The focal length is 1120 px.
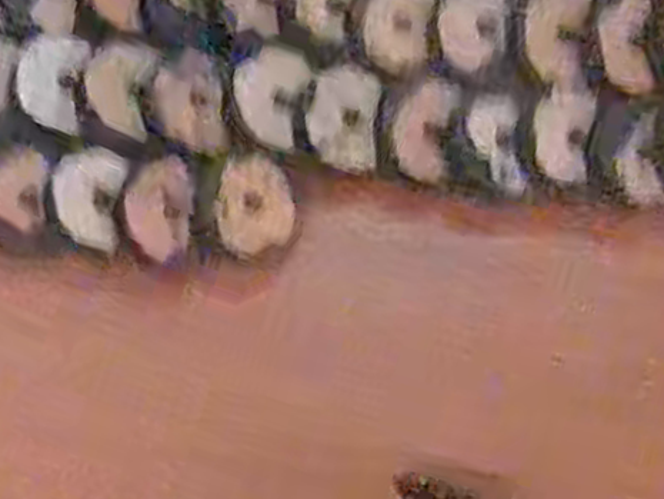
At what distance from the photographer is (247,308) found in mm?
505

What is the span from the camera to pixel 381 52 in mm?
529

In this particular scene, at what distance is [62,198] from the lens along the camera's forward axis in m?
0.496

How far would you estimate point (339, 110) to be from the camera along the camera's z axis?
0.521m

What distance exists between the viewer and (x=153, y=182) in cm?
50.1

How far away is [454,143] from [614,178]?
74 mm

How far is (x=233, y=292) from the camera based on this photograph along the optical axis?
503 mm

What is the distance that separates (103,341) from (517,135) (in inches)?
8.30

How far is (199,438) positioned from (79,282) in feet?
0.291

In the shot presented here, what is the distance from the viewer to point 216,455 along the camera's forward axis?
19.66 inches

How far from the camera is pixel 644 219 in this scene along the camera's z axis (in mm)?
528

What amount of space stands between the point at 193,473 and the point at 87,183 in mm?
139

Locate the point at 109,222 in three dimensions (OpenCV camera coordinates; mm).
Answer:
(-100, -12, 497)

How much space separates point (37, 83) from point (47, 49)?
0.018 metres

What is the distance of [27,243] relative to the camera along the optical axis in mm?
498

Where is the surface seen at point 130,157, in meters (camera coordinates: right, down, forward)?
(-0.091, -0.041, 0.503)

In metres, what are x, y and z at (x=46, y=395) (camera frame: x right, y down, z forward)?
(-0.128, 0.065, 0.489)
